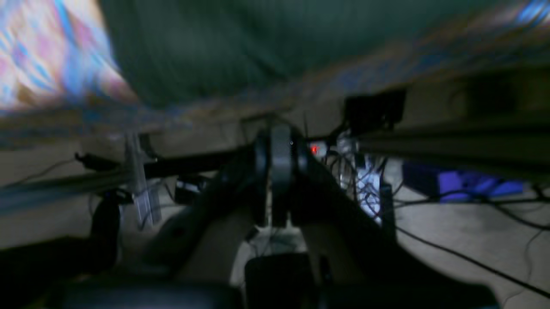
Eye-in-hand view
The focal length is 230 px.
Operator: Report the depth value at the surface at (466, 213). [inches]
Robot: 25.7 in
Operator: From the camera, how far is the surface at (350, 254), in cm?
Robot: 6.1 cm
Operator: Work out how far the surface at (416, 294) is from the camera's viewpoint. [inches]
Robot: 1.6 in
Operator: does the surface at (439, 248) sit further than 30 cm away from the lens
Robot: yes
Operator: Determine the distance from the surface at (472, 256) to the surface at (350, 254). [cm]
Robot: 84.7 cm
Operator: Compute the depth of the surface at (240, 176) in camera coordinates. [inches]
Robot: 3.4 in
